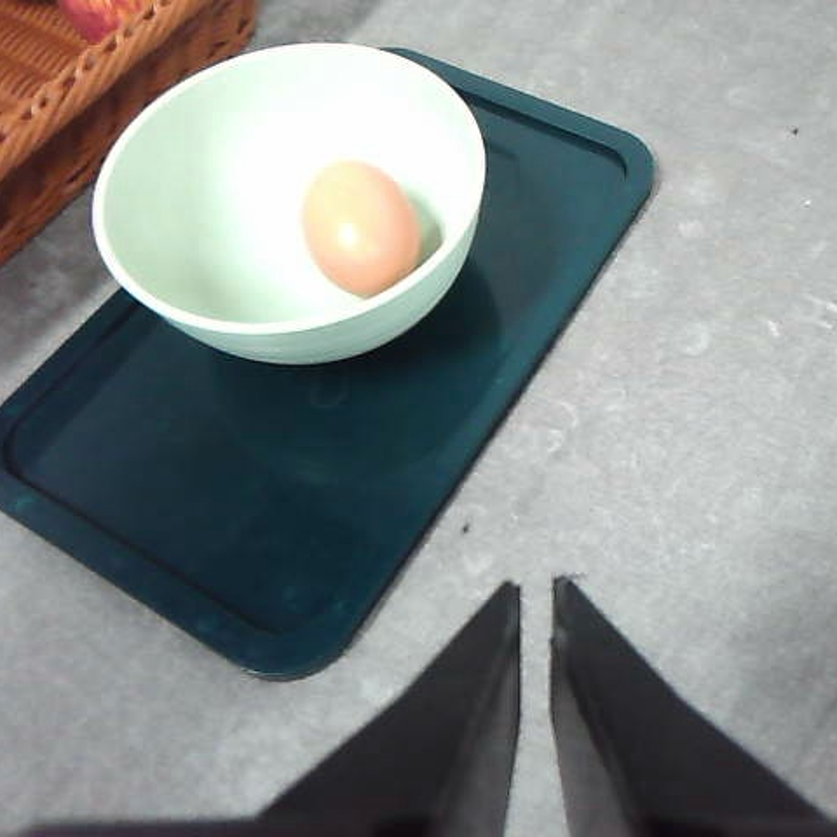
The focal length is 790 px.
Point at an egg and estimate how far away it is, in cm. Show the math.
Location: (360, 229)
Endpoints: (319, 268), (401, 187)
Size in pixels = √((401 − 319)² + (268 − 187)²) = 115 px
Actual size ≈ 4.5 cm
Distance from the camera = focal length × actual size ÷ size in pixels = 790 × 4.5 ÷ 115 = 30.9 cm
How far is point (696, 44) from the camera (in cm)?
39.6
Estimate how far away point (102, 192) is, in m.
0.264
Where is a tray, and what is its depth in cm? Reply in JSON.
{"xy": [313, 506], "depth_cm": 27.6}
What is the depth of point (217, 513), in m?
0.275
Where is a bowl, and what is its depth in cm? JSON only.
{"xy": [225, 262], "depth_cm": 30.8}
